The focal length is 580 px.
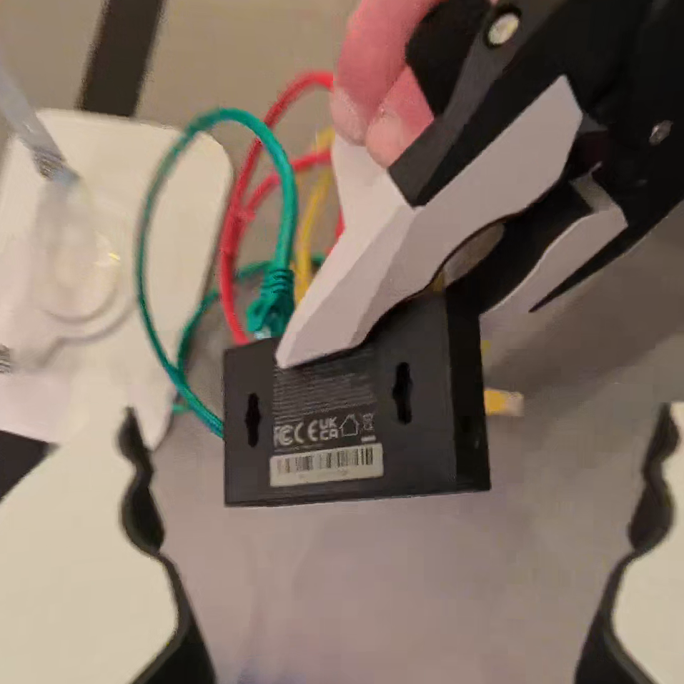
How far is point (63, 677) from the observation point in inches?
2.50

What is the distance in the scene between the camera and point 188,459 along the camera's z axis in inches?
14.98

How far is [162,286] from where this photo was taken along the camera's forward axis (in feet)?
1.344

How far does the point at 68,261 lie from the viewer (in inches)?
16.62

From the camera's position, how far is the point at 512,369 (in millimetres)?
347

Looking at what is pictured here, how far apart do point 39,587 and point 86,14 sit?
49.9 cm

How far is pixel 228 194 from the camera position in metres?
0.418

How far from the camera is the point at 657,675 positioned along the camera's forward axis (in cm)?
5.7

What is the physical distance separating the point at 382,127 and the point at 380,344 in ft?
0.178

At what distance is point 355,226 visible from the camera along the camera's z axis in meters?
0.151

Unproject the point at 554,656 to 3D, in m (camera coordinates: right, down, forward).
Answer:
(0.125, 0.185, 0.301)

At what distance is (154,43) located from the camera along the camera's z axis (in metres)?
0.461

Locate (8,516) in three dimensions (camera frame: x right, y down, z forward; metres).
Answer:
(-0.051, 0.028, 0.091)

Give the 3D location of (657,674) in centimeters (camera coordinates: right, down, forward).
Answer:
(3.6, 3.8, 5.7)
